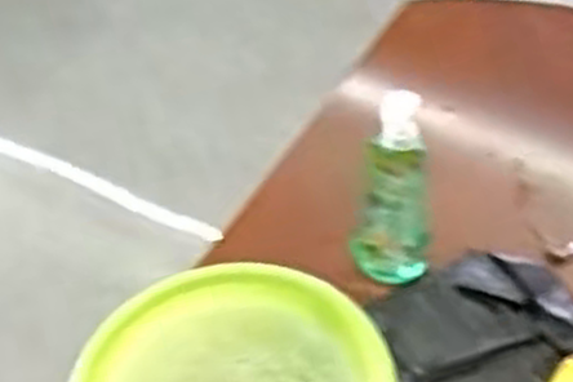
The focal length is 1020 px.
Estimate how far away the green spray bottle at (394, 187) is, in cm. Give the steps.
Opposite edges: (409, 91), (384, 287)
True size ≈ 23.5 cm
Apparent size = √((409 - 384)² + (287 - 91)²) = 198 px
Depth = focal length · true size / apparent size = 1020 · 23.5 / 198 = 121.1 cm
